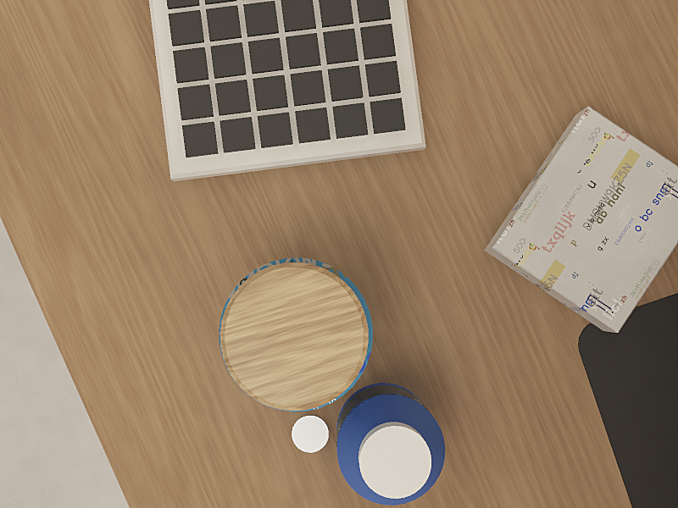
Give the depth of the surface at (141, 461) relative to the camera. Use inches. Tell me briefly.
20.2 inches.
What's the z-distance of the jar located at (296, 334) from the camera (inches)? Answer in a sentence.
The jar located at (296, 334) sits about 15.2 inches away.
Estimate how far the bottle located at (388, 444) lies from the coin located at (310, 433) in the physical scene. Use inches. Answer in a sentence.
I get 4.0 inches.
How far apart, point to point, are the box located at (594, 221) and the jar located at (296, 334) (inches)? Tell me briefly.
Best guess: 7.1 inches.
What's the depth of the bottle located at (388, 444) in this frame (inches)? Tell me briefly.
16.4 inches, roughly.
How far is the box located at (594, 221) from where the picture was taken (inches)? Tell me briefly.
Looks like 19.3 inches.
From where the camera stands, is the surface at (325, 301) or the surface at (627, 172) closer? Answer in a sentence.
Pretty sure it's the surface at (325, 301).
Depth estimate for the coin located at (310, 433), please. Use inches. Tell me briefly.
About 20.1 inches from the camera.
